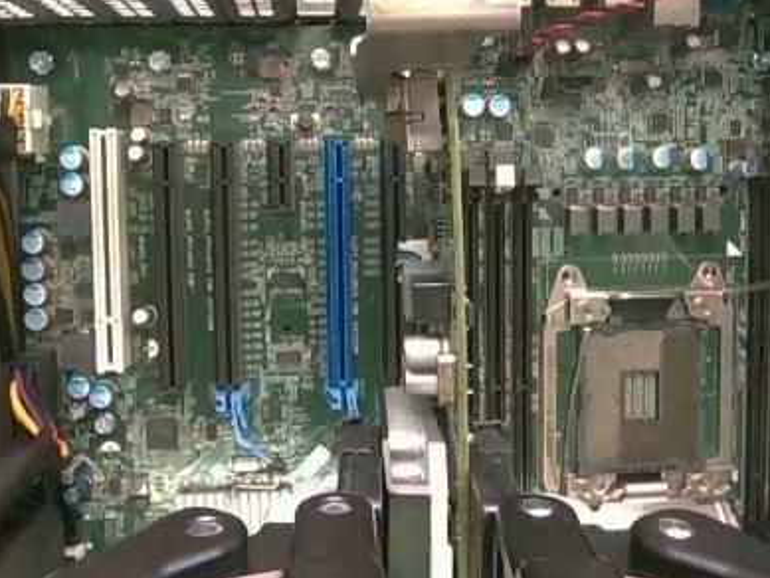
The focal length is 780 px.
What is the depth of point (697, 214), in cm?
29.6
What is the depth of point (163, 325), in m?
0.284
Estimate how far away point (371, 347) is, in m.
0.292
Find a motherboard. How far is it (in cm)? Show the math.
Pixel: (240, 242)
Edge pixels: (25, 293), (749, 235)
Apparent span = sqrt((749 - 25)^2 + (293 - 235)^2) = 726 px
Real span ≈ 27.2 cm
Depth = focal length * real span / apparent span = 780 * 27.2 / 726 = 29.2 cm
